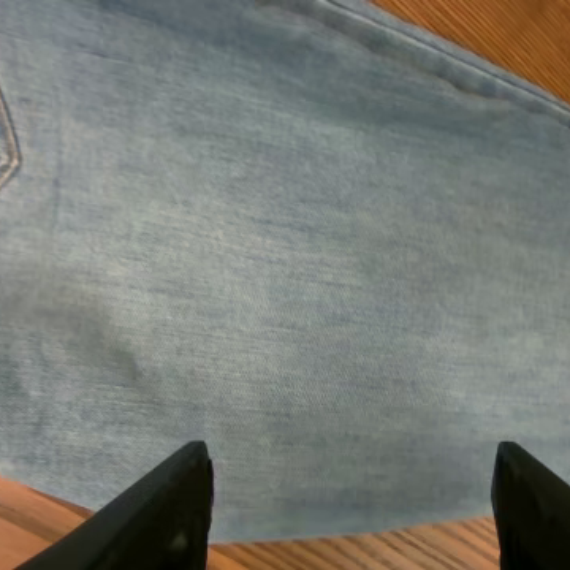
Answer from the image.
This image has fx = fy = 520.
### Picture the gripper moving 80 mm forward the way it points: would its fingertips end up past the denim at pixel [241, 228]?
nope

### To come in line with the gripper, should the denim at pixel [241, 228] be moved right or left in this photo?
right

